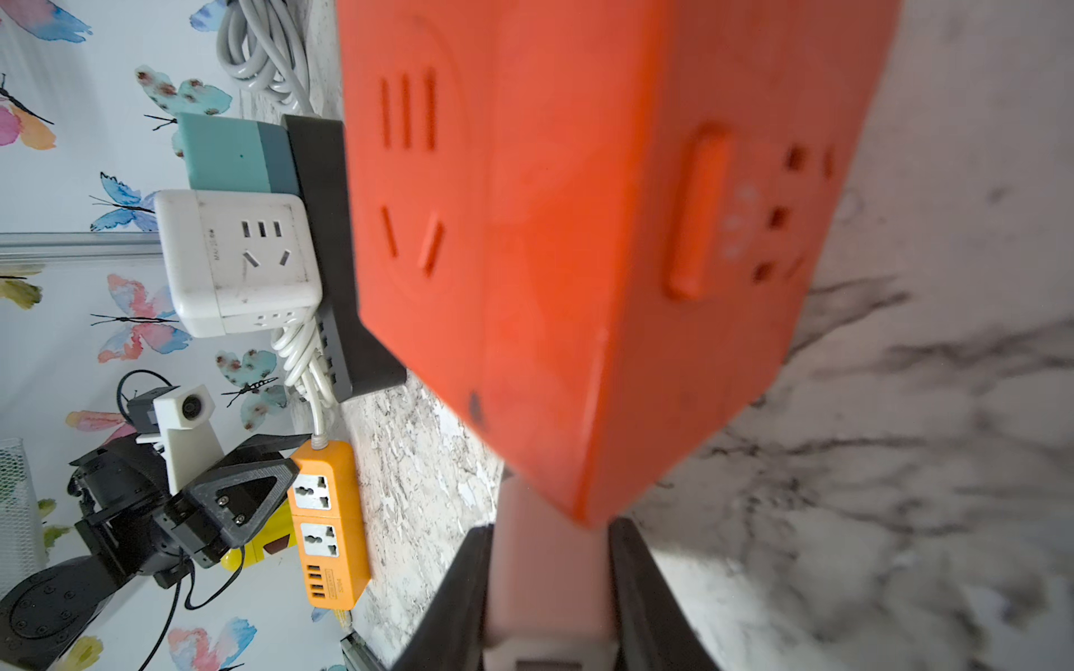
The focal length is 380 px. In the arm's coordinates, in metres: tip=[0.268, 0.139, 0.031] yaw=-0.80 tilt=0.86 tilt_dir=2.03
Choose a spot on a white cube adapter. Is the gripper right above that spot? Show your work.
White cube adapter: at (244, 278)
Spot straight below the gripper: (618, 493)
Offset right in the image: about -0.167 m
Offset up in the image: about 0.053 m
Image right, in the arm's axes = (cos(yaw), sin(yaw)) = (cos(-0.80), sin(-0.80)) = (0.697, -0.717)
Image up, in the arm's axes = (-sin(yaw), cos(yaw)) = (0.717, 0.697)
Move = offset right * image right + offset up * image up = -0.167 * (0.697, -0.717) + 0.053 * (0.717, 0.697) = (-0.078, 0.157) m
New position = tip + move = (0.268, 0.139) + (-0.078, 0.157) = (0.190, 0.296) m
Distance to move = sqrt((-0.078)^2 + 0.157^2) = 0.175 m
Lined up (within 0.02 m)? 0.175 >= 0.02, so no
